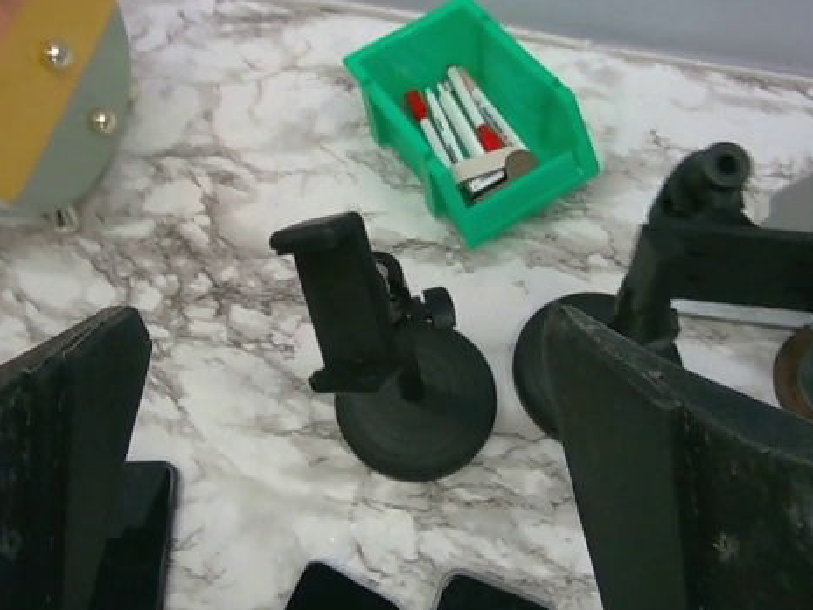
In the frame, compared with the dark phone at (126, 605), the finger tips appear higher.
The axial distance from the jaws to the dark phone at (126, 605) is 2cm.
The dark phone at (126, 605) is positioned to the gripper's left.
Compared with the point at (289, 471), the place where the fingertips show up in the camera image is higher.
